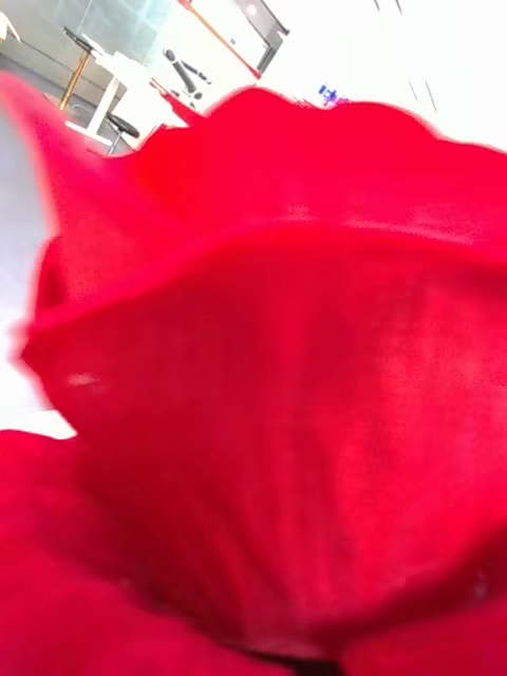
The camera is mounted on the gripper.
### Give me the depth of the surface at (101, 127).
approx. 185 inches

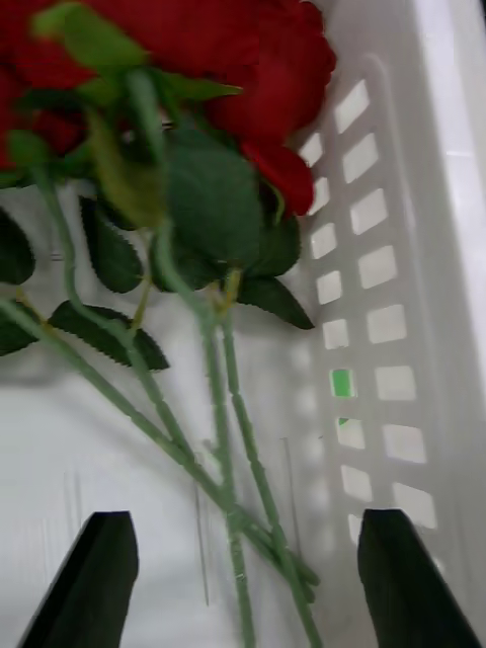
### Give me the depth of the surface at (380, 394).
approx. 7 inches

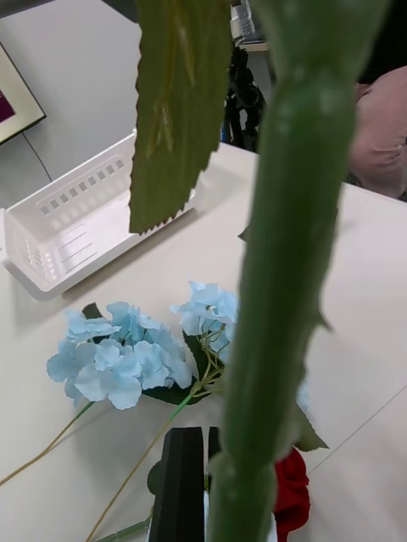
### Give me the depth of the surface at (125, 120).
approx. 85 inches

